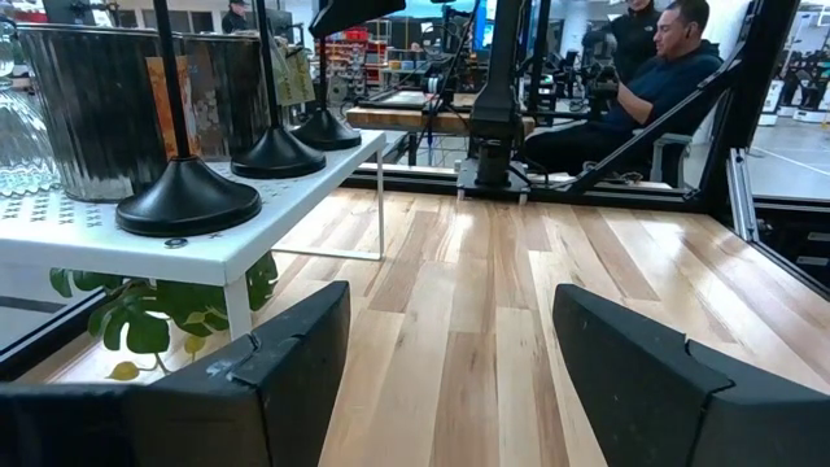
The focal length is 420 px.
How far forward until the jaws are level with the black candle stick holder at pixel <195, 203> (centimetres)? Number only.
11.4
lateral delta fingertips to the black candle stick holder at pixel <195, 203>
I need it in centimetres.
left by 12.7
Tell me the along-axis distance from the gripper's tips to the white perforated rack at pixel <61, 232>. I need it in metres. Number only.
0.102
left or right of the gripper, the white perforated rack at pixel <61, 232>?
left
